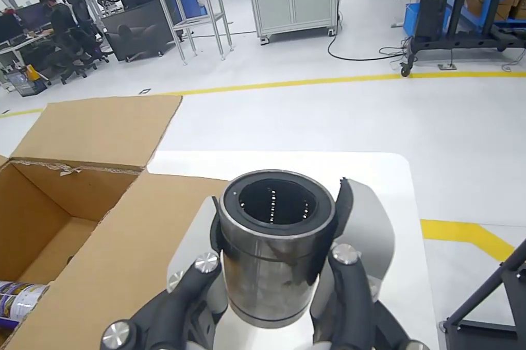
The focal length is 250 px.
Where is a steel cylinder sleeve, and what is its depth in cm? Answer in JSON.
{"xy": [295, 240], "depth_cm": 9.0}
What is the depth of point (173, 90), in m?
2.659
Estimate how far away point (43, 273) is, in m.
0.410
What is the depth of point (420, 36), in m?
1.842
